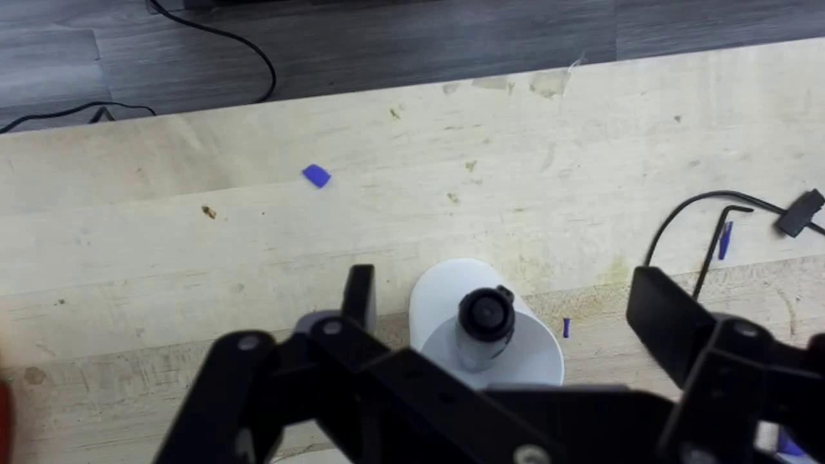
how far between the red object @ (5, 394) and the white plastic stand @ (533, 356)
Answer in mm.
318
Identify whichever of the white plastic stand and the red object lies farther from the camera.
red object
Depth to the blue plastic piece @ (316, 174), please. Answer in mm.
273
